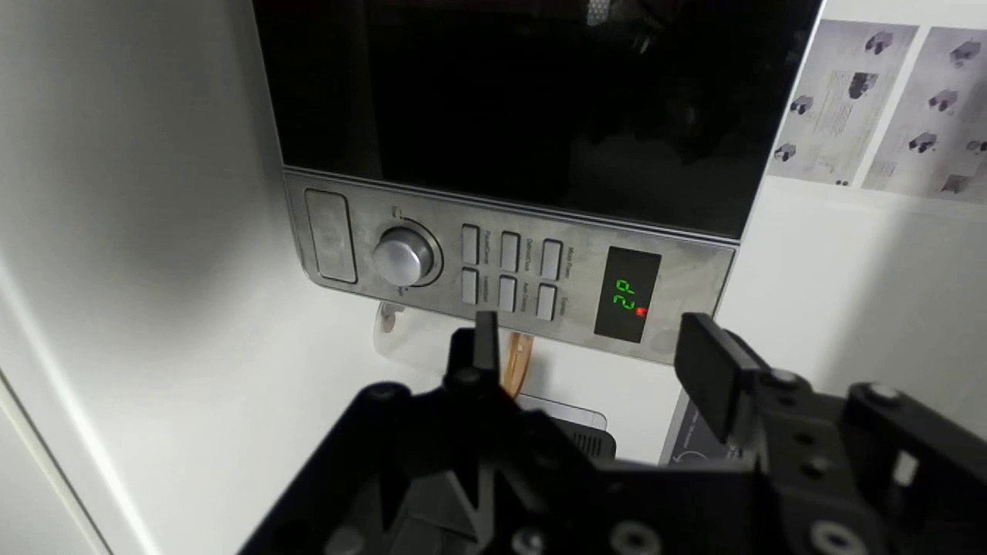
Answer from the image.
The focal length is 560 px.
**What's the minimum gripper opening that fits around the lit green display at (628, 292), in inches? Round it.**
1 in

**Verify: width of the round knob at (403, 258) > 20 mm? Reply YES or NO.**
YES

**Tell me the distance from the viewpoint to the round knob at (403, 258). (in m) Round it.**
0.31 m

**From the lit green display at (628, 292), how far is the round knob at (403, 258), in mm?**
120 mm

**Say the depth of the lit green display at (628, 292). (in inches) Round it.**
11 in

